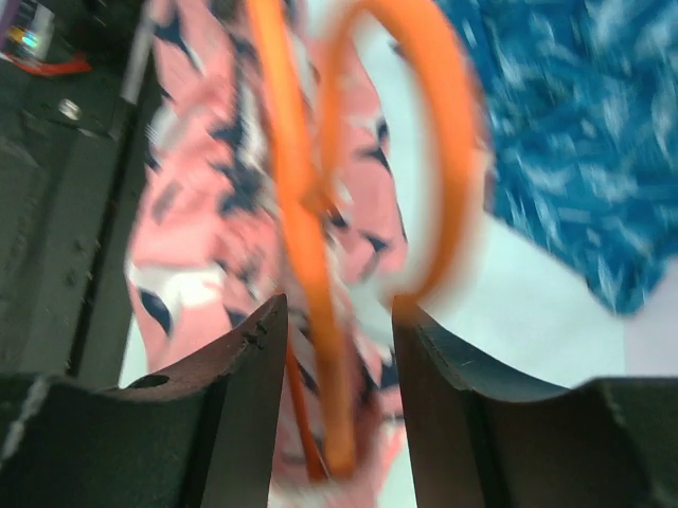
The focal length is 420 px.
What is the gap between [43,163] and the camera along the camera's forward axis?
14.48 inches

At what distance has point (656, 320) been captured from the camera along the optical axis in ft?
2.032

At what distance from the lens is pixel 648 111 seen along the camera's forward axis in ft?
1.727

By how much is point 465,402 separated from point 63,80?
1.531 ft

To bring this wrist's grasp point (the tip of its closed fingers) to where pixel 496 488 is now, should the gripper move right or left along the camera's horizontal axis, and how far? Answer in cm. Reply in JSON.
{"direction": "right", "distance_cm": 2.3}

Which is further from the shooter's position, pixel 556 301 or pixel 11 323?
pixel 556 301

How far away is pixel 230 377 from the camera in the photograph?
3.06 inches

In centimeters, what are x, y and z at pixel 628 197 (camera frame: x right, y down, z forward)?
(41.9, -8.7, 60.2)

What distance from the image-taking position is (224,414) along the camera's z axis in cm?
7.0

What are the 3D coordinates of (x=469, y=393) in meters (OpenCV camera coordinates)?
(0.020, 0.022, 0.066)

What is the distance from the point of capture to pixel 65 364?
352 millimetres

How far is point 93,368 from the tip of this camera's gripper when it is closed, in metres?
0.321

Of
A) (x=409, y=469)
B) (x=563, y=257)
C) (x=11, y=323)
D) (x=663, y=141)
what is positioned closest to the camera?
(x=11, y=323)

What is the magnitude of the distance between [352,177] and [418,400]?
1.193 feet

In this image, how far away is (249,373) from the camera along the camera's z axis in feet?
0.289

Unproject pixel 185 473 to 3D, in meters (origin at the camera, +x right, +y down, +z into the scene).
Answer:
(-0.023, 0.032, 0.061)

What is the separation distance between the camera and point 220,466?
7.1 centimetres

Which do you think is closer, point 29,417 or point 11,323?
point 29,417

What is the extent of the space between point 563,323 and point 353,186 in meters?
0.393

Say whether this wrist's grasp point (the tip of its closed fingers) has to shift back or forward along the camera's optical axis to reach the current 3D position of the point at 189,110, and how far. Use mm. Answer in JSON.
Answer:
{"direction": "forward", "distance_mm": 64}

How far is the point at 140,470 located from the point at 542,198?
26.24 inches

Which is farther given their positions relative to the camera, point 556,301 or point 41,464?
point 556,301

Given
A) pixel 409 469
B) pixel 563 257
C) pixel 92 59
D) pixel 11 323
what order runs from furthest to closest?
pixel 563 257
pixel 409 469
pixel 92 59
pixel 11 323

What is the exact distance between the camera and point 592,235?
63.7cm

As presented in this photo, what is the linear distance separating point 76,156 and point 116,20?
0.417 feet

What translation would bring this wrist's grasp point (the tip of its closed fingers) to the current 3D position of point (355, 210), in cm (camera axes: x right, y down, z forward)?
(1.3, -6.5, 28.3)

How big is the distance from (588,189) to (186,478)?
689mm
